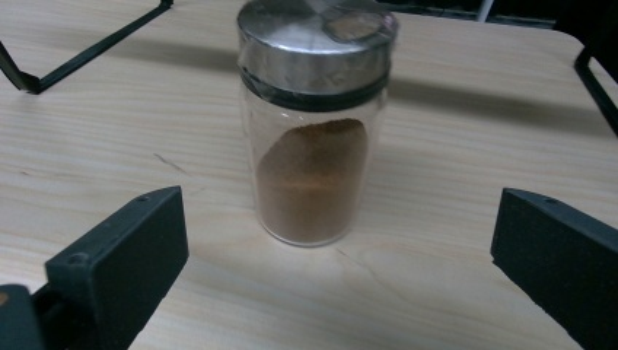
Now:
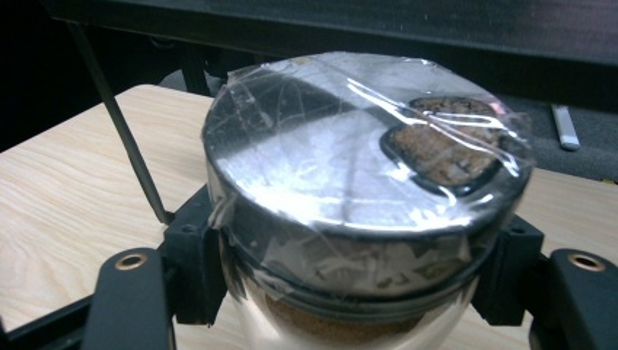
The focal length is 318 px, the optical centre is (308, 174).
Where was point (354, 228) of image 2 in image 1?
moved
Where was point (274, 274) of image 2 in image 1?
on the gripper
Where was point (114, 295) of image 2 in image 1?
on the gripper
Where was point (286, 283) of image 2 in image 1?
on the gripper
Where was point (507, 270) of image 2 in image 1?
moved
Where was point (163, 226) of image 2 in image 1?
[58, 96]
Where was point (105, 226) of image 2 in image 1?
out of view
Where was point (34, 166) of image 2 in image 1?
out of view
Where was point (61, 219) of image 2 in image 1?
out of view
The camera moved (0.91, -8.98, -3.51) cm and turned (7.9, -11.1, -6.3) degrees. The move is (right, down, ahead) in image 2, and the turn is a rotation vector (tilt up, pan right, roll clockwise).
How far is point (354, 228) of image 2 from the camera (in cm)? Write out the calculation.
Same point in image 1: it moved, so can't triangulate
Depth ≈ 5.0 cm
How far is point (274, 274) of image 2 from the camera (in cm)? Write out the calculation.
Same point in image 1: it moves with the camera, so can't triangulate
Depth ≈ 6.0 cm
